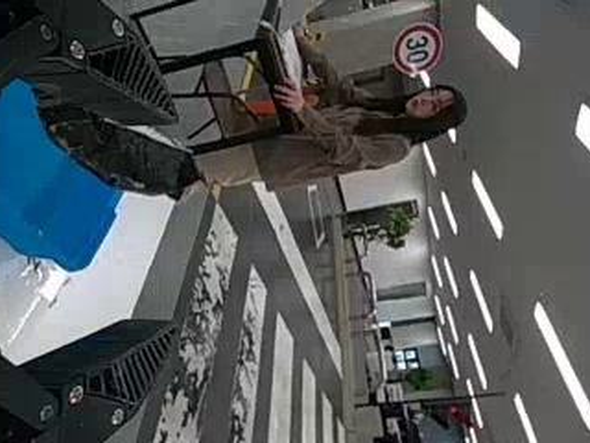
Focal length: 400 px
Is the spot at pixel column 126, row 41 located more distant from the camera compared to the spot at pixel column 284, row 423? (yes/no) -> no
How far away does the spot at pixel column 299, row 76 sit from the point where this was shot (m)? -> 1.68 metres
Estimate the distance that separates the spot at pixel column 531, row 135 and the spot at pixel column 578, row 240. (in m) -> 1.21 metres
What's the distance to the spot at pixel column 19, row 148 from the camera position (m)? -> 0.52 metres
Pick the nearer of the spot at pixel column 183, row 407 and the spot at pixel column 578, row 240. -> the spot at pixel column 183, row 407
